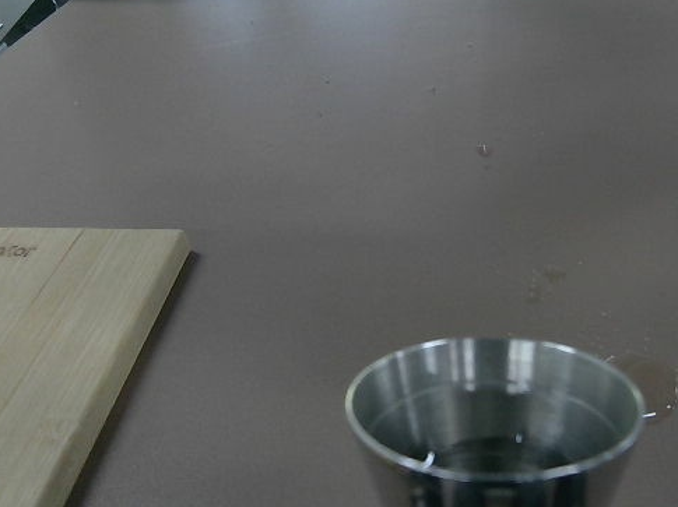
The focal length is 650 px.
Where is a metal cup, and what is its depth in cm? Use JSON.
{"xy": [498, 440], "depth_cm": 12.9}
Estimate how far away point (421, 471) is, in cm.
9.4
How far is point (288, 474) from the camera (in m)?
0.293
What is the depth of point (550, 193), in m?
0.441
